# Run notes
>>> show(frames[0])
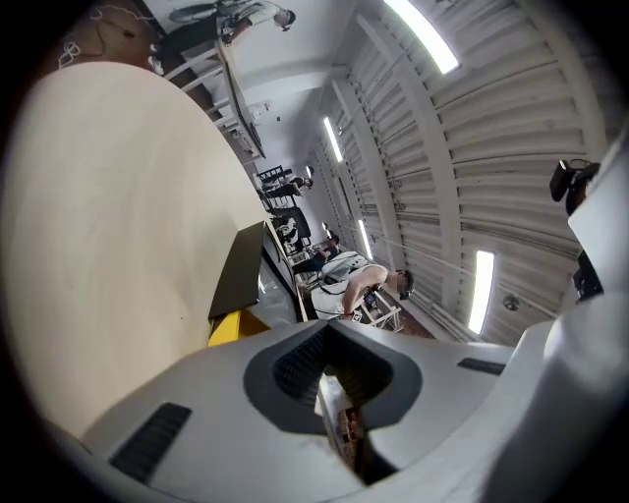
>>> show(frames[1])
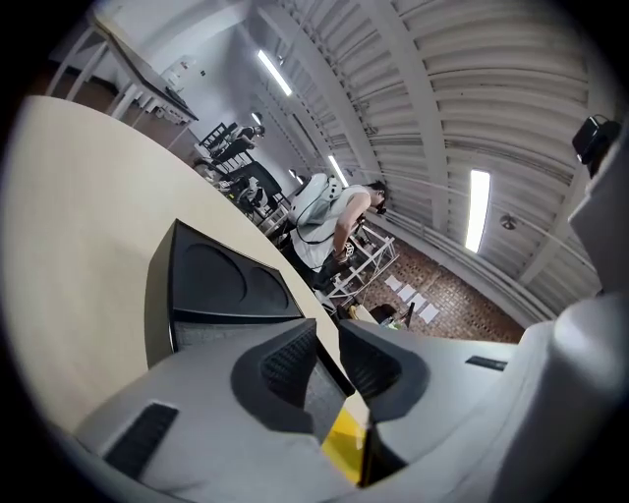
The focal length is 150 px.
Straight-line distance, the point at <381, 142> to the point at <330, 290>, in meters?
2.87
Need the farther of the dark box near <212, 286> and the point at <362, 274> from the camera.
point at <362, 274>
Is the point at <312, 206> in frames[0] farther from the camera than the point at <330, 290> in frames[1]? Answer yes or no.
Yes
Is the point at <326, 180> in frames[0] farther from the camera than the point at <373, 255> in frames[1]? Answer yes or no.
Yes
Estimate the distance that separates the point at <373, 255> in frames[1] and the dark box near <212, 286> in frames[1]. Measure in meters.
2.60
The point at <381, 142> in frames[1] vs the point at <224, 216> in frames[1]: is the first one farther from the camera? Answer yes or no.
Yes
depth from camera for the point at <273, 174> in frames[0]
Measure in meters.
4.59
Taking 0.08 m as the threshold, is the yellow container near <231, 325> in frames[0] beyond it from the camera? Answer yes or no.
Yes
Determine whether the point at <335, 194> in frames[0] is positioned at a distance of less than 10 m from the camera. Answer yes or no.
Yes
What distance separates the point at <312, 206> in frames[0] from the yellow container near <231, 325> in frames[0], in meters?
4.78
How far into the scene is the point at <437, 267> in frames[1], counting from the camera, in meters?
2.34
